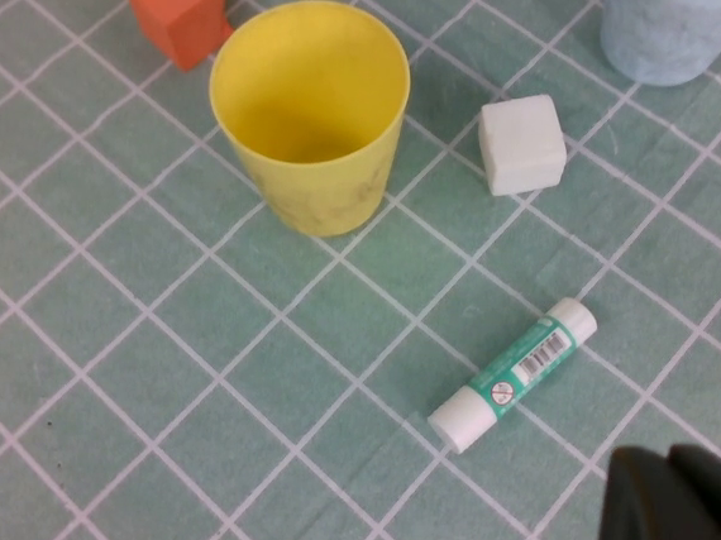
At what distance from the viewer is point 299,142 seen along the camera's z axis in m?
0.38

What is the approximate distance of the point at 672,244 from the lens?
36.5cm

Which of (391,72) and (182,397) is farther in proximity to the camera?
(182,397)

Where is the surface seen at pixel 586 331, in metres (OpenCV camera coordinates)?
(0.097, 0.027, 0.332)

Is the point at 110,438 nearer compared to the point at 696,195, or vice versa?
the point at 110,438

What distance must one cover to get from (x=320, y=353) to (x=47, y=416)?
125 millimetres

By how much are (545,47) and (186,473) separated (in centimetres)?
28.2

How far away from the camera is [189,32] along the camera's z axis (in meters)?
0.39

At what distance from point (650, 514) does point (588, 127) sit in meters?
0.33

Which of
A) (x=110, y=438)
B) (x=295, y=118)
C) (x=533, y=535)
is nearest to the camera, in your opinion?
(x=533, y=535)

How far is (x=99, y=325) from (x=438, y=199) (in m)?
0.17

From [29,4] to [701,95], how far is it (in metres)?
0.36

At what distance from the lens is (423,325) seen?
1.154 ft

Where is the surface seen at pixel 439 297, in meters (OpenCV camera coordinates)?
(0.037, 0.013, 0.357)

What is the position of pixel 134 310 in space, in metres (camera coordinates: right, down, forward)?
(-0.106, 0.019, 0.359)

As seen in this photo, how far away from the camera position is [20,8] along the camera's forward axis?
432 mm

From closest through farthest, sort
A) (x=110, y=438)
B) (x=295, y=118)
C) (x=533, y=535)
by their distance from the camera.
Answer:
(x=533, y=535) < (x=110, y=438) < (x=295, y=118)

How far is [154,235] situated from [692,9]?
26.4cm

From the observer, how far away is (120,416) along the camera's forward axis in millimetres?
339

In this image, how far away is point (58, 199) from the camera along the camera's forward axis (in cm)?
38.3

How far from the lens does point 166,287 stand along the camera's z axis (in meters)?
0.36

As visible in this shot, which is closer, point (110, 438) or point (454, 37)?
point (110, 438)

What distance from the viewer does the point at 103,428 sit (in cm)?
33.7
